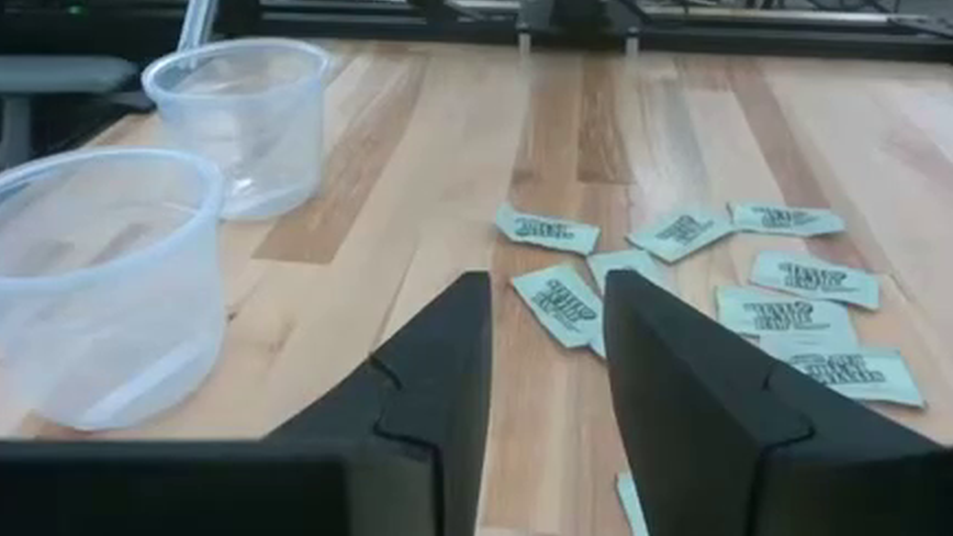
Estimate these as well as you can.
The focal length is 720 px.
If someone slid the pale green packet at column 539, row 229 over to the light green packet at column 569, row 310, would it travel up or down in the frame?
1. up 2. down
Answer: 2. down
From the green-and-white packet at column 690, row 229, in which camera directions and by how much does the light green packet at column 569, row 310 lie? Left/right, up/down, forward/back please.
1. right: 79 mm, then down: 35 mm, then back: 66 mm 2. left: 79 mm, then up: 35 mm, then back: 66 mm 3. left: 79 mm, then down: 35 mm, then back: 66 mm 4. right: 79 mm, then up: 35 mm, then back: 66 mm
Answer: 3. left: 79 mm, then down: 35 mm, then back: 66 mm
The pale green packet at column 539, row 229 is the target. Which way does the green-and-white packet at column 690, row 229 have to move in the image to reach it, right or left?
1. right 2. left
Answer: 2. left
